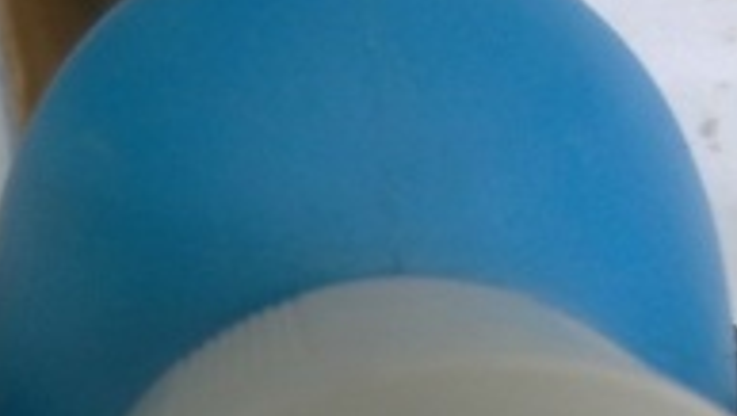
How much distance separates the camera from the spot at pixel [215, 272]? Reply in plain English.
About 3.3 in from the camera.
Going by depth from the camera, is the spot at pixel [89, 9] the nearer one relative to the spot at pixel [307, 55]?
No
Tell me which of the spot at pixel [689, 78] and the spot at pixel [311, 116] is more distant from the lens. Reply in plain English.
The spot at pixel [689, 78] is the more distant one.
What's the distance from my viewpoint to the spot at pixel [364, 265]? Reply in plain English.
It's 3.3 in away.
